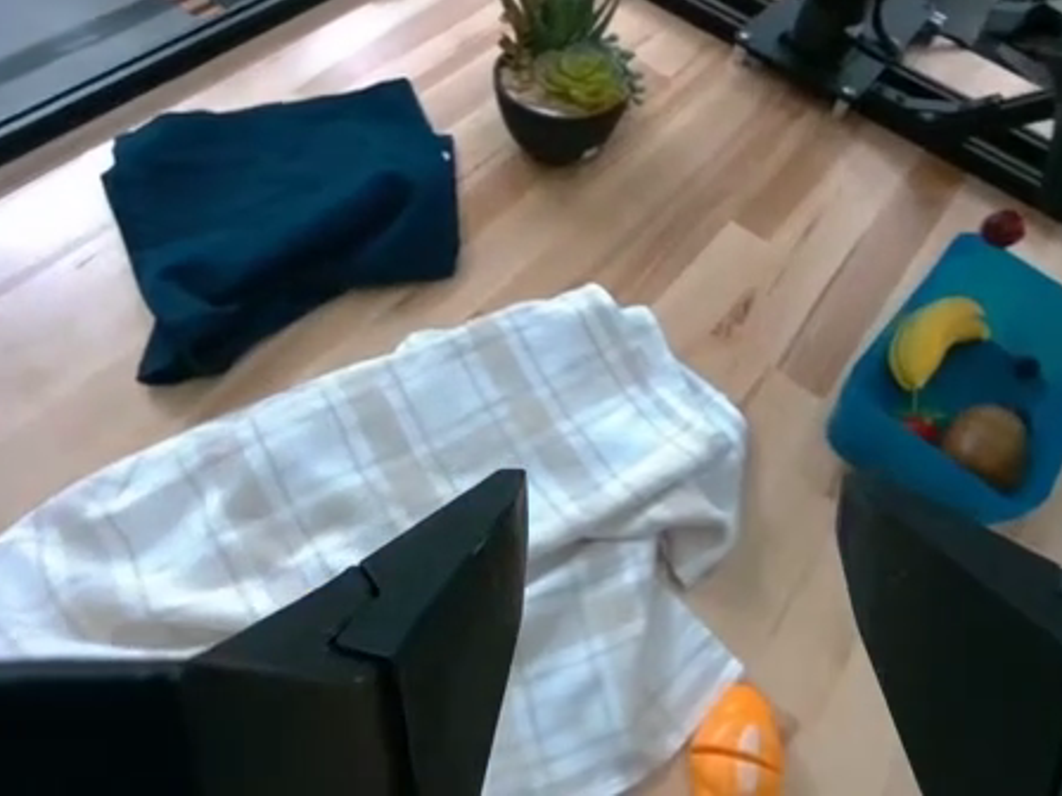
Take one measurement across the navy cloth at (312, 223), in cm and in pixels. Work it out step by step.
Real span ≈ 21.1 cm
Edge pixels: (131, 255), (455, 198)
Span in pixels = √((455 - 131)² + (255 - 198)²) = 329 px
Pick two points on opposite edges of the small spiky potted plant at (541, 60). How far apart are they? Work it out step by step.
Real span ≈ 9.3 cm
Edge pixels: (493, 71), (616, 44)
Span in pixels = √((616 - 493)² + (71 - 44)²) = 126 px
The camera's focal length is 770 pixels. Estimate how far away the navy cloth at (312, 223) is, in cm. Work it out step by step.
Distance = focal length · real span / span in pixels = 770 · 21.1 / 329 = 49.4 cm
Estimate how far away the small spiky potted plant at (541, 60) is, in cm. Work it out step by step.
Distance = focal length · real span / span in pixels = 770 · 9.3 / 126 = 56.8 cm
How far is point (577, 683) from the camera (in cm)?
38.9
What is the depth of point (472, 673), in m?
0.079
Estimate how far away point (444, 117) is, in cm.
61.4
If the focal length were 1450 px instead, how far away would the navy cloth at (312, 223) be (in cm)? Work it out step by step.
Distance = focal length · real span / span in pixels = 1450 · 21.1 / 329 = 93.0 cm
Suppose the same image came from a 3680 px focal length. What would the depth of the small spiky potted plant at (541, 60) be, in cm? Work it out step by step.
Distance = focal length · real span / span in pixels = 3680 · 9.3 / 126 = 271.6 cm
